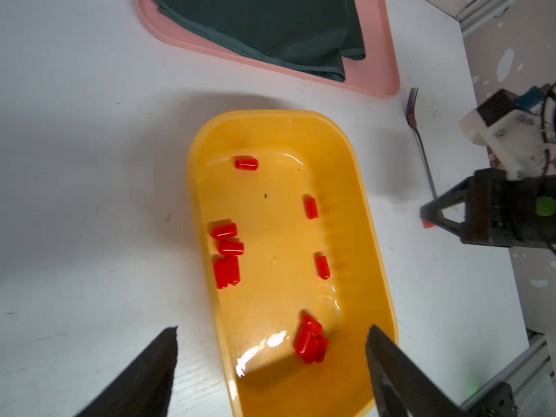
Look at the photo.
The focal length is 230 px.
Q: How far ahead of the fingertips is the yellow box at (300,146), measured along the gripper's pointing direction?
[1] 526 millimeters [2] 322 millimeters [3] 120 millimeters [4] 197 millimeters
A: [4]
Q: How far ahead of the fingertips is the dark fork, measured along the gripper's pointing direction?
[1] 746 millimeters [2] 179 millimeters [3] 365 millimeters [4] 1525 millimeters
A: [3]
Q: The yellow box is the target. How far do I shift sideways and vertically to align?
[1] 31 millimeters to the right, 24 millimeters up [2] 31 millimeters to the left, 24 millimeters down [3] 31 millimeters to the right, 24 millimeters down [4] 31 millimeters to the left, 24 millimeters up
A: [1]
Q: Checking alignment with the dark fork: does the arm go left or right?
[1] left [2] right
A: [2]
